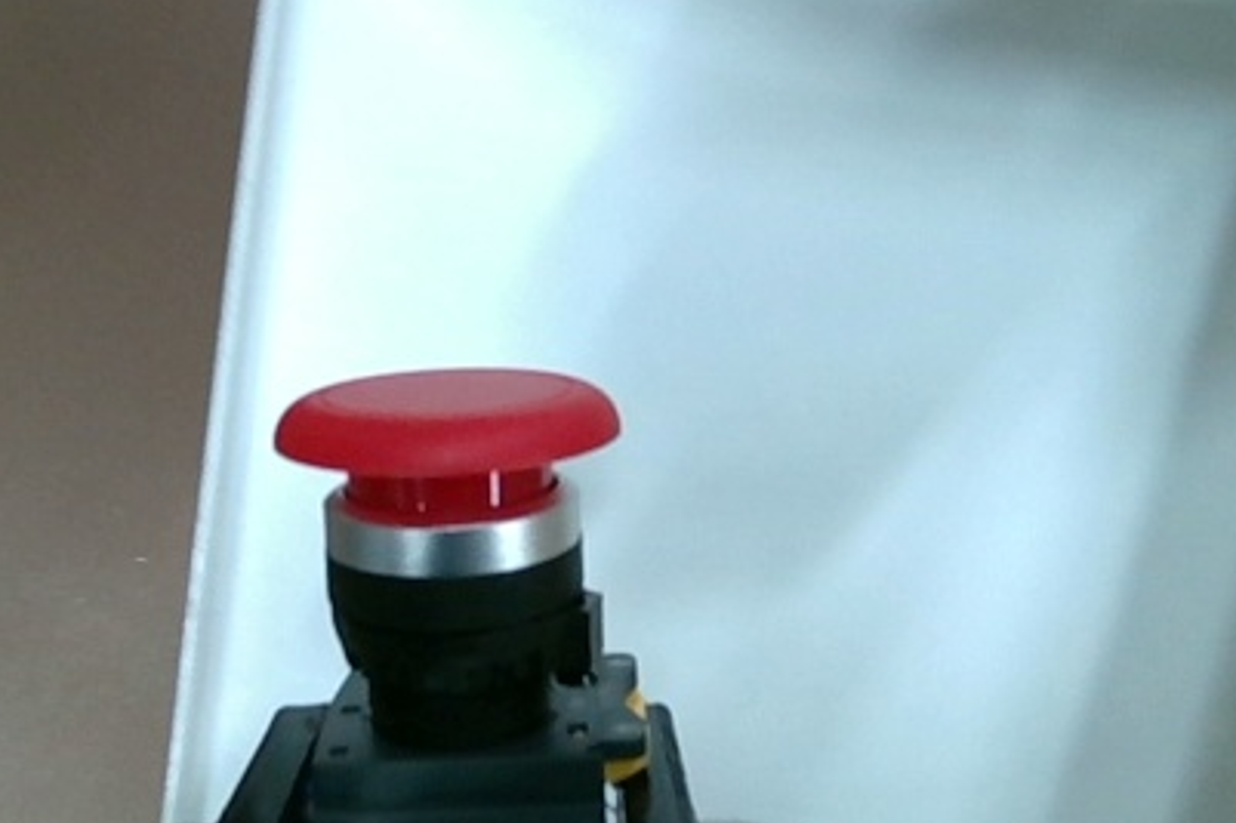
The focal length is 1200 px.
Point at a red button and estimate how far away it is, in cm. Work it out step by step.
Pixel: (445, 429)
Opposite edges: (278, 448), (593, 448)
Size in the image = 593 − 278 = 315 px
True size ≈ 3.6 cm
Distance from the camera = focal length × true size / size in the image = 1200 × 3.6 / 315 = 13.7 cm
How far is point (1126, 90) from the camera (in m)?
0.22
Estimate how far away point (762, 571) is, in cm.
24.8
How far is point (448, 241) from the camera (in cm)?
21.8
